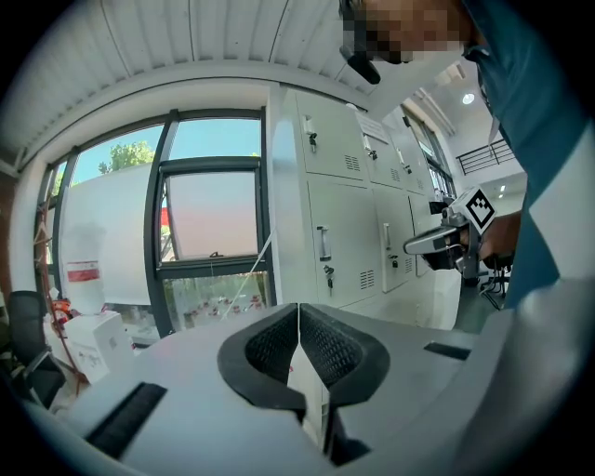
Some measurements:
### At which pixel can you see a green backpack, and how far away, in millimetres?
not in view

### At which pixel can you see any lockers, and how far away, in millimetres?
column 339, row 231, 464 mm

### distance from camera to the point at column 209, row 150? [millimetres]
1069

